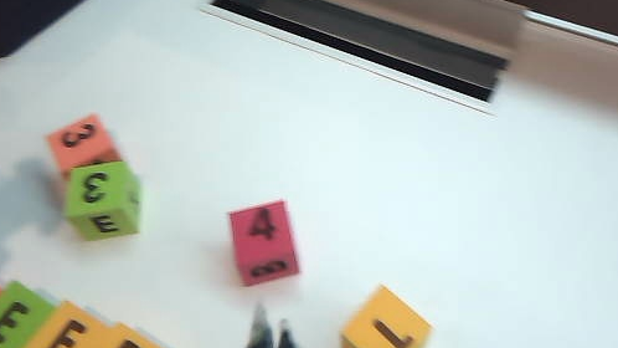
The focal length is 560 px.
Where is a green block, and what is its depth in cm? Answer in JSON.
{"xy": [102, 199], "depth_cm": 50.3}
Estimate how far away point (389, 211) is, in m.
0.540
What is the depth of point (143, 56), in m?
0.677
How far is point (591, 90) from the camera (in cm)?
61.8
